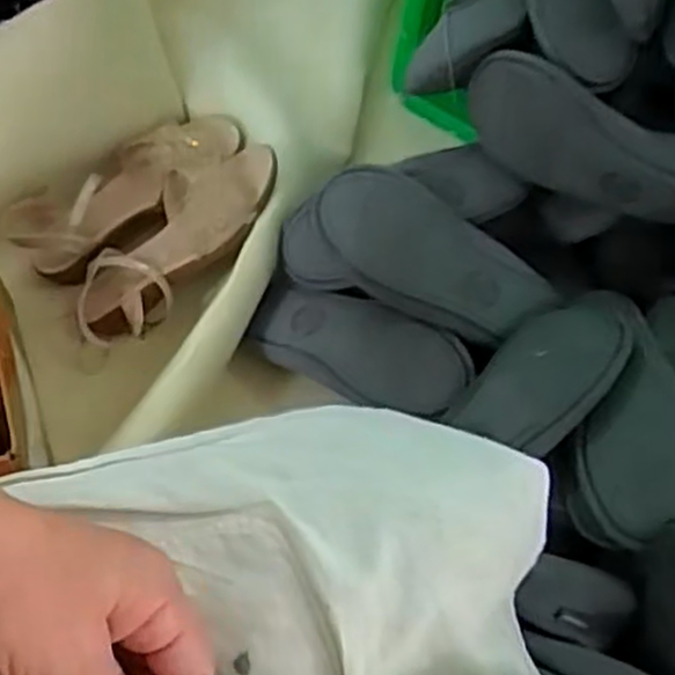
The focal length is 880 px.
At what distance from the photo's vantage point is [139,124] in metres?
0.878

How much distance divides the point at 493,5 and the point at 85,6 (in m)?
0.361

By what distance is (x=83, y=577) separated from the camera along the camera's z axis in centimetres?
27.7

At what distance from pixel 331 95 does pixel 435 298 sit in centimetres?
34.7

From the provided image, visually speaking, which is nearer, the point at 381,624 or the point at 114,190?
the point at 381,624

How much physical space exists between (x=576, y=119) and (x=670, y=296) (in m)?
0.200

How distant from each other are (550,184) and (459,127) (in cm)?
24.8

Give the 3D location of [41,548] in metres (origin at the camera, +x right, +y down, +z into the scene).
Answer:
(-0.096, 0.068, 0.277)

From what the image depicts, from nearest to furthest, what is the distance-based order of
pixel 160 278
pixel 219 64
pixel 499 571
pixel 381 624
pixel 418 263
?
pixel 381 624 → pixel 499 571 → pixel 418 263 → pixel 160 278 → pixel 219 64

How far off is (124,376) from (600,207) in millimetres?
480

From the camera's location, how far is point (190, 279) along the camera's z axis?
869mm

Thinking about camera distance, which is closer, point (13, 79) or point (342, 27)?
point (13, 79)

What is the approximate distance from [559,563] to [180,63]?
678mm

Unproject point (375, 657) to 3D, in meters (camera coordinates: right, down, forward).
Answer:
(0.016, 0.134, 0.361)

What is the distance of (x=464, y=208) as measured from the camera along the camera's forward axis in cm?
80.6

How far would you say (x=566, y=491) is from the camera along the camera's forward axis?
0.731 m

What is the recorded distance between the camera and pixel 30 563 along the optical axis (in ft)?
0.889

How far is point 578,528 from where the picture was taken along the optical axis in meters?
0.728

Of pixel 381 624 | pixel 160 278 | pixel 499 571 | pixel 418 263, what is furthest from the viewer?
pixel 160 278

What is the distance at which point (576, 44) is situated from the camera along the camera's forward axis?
793 millimetres

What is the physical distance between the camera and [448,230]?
0.774 m

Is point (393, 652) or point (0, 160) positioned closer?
point (393, 652)

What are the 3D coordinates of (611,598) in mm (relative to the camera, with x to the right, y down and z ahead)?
(218, 208, 702)
